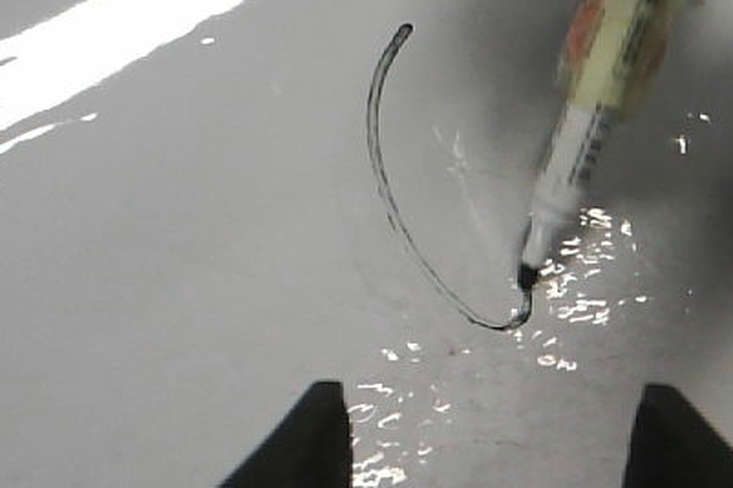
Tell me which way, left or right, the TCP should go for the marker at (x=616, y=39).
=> right
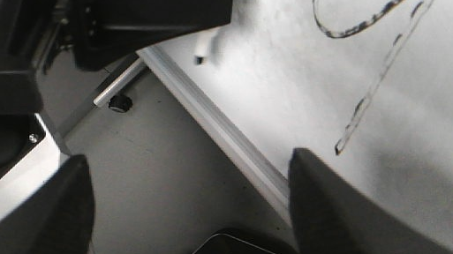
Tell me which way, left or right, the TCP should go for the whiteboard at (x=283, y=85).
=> right
